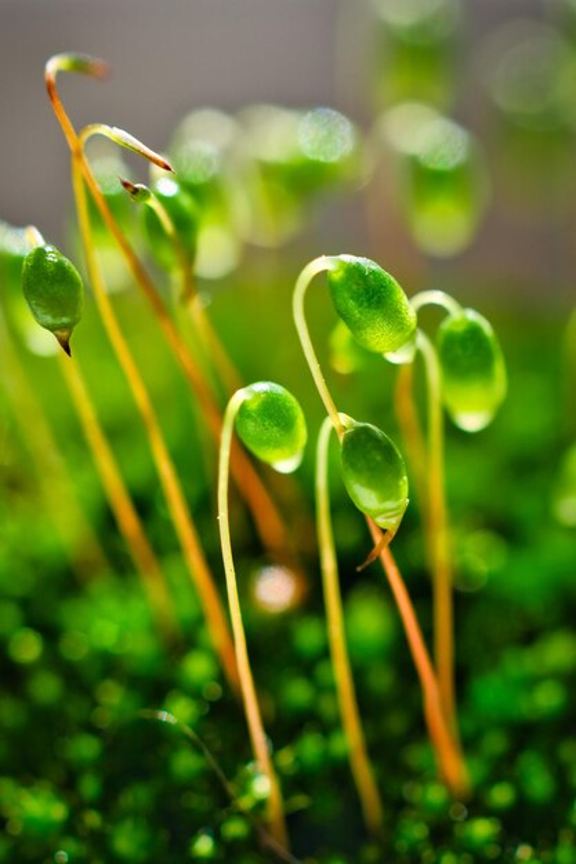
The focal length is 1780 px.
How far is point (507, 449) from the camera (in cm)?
6.4
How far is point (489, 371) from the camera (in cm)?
4.2
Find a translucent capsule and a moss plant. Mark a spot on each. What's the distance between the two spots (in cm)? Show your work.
Translucent capsule: at (470, 370), depth ≈ 4.2 cm
Moss plant: at (156, 442), depth ≈ 4.7 cm
Difference across the image ≈ 0.8 cm
Depth difference = 4.7 - 4.2 = 0.5 cm
Distance = sqrt(difference across the image^2 + depth difference^2) = sqrt(0.8^2 + 0.5^2) = 0.9 cm
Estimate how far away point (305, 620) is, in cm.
5.4
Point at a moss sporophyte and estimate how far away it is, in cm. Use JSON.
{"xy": [380, 334], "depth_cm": 3.9}
